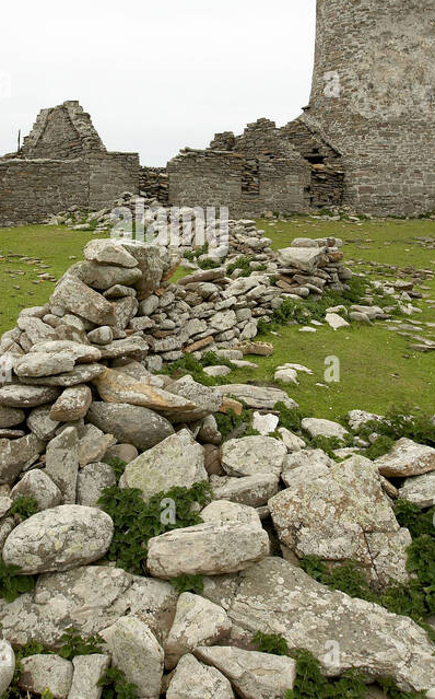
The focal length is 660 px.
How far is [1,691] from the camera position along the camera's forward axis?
3593 mm

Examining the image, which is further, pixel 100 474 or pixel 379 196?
pixel 379 196

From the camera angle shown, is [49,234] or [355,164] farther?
[355,164]

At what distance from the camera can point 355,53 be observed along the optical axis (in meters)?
23.1

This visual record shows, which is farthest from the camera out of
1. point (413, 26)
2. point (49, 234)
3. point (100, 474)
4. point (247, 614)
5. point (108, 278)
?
point (413, 26)

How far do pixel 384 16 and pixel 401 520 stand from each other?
883 inches

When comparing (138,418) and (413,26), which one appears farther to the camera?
(413,26)

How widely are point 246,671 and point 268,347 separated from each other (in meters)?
4.55

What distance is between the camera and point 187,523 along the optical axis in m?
4.56

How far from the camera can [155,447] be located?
5011mm

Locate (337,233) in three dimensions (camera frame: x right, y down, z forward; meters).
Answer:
(3.40, -3.39, 18.81)

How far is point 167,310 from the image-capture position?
7483mm

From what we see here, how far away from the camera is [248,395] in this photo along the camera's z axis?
6.17 meters

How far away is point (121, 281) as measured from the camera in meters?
6.24

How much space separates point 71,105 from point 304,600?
19795 mm

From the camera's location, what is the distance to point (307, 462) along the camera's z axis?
5.05 metres

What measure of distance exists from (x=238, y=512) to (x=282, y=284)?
18.7 ft

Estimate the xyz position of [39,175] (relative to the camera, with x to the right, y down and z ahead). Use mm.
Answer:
(-5153, -5070, 18233)

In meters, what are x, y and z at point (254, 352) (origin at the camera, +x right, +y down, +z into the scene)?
(0.41, 0.00, 7.79)

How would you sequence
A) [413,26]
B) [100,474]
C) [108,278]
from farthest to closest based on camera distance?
1. [413,26]
2. [108,278]
3. [100,474]

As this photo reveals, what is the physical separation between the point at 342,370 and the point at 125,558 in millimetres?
4025

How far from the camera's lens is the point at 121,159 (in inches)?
758

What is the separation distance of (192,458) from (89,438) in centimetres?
79
